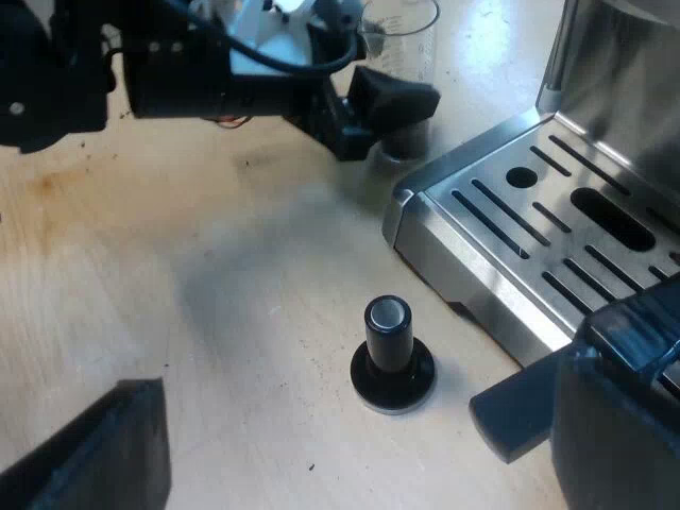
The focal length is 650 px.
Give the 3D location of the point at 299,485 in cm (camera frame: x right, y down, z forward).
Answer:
(-2.8, 11.9, 35.6)

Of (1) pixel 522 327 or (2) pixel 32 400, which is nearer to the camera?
(1) pixel 522 327

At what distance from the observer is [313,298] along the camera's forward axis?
0.431 m

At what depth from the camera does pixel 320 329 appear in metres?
0.415

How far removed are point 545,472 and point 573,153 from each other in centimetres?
19.5

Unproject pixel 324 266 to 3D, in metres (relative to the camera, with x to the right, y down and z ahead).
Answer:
(-0.017, 0.000, 0.447)

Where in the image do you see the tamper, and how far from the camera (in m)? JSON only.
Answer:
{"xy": [392, 356], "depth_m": 0.350}

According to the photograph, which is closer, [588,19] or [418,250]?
[588,19]

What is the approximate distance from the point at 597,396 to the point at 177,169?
18.54 inches

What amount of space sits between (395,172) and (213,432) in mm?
234

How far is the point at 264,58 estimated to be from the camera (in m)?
0.342

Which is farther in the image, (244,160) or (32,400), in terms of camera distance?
(244,160)

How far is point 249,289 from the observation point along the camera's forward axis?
44.1cm

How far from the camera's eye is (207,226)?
0.480 meters

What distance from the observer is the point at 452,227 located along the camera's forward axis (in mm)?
385

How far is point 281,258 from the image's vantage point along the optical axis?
0.454 meters

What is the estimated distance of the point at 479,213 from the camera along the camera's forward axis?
38.8cm

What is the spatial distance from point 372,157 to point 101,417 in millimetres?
434
